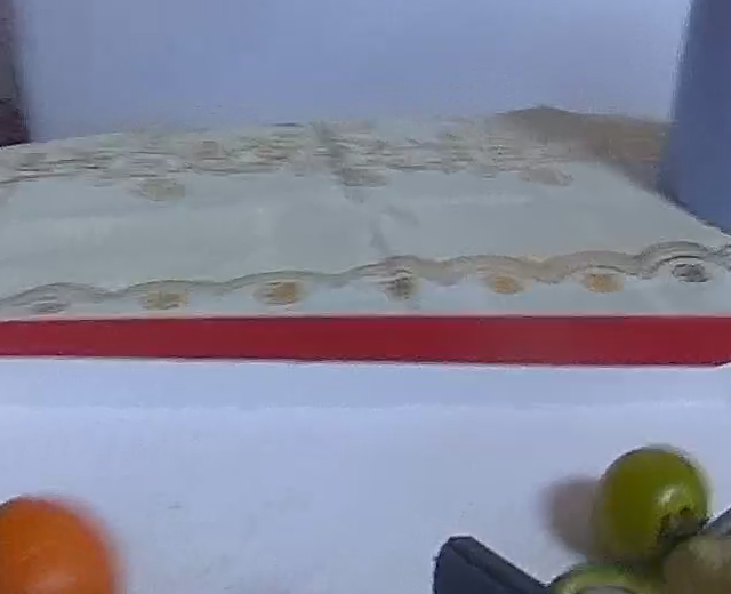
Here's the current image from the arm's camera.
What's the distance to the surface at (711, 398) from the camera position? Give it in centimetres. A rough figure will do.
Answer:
30
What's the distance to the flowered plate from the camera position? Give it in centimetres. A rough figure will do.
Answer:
not in the image
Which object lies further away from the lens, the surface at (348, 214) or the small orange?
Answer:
surface at (348, 214)
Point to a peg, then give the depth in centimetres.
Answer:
no peg visible
